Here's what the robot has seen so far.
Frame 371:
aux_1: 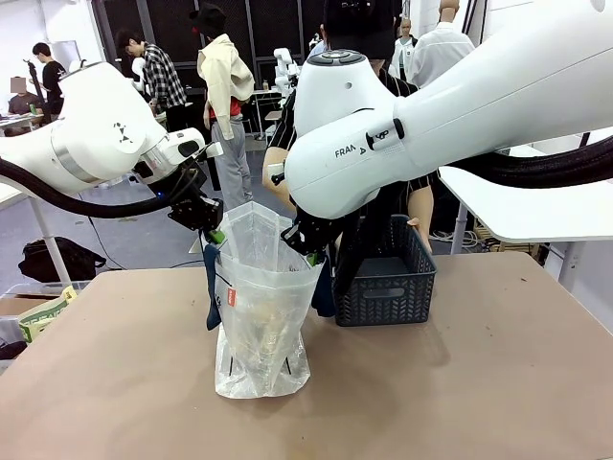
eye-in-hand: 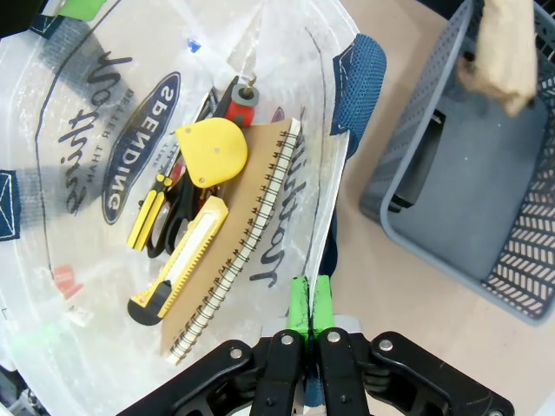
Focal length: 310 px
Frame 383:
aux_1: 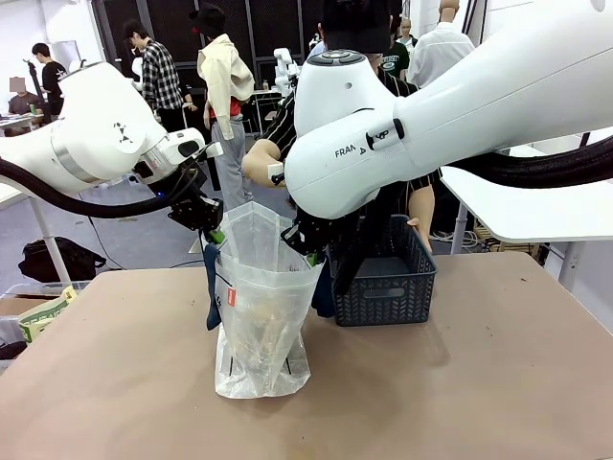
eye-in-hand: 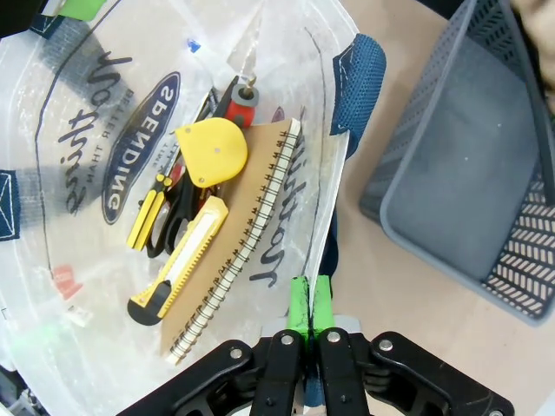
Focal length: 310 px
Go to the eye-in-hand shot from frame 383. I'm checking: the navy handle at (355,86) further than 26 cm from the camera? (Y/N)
N.

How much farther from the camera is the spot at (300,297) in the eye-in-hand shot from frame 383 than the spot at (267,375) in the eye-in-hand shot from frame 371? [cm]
4.9 cm.

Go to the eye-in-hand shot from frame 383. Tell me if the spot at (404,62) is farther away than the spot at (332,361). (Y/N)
Y.

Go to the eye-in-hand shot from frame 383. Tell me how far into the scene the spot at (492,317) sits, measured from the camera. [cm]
About 38.8 cm.

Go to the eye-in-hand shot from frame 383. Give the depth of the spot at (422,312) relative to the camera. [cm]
About 37.7 cm.

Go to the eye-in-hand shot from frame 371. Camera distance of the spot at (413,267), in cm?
About 37.0 cm.

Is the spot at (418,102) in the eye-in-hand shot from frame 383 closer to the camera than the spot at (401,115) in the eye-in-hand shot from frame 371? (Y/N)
Y.

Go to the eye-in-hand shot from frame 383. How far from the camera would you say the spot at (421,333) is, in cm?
About 37.8 cm.

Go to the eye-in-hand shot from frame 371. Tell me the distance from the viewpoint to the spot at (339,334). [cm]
About 9.7 cm.

